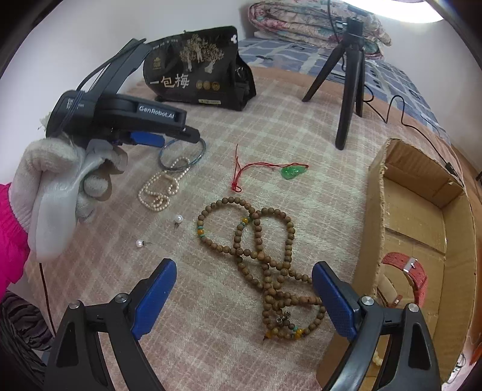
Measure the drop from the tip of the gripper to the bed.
4.0 centimeters
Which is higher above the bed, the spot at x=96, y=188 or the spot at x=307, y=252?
The spot at x=96, y=188
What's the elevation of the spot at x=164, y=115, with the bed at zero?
9.4 centimeters
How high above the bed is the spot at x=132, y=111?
11.4 centimeters
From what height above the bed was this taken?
17.1 centimeters
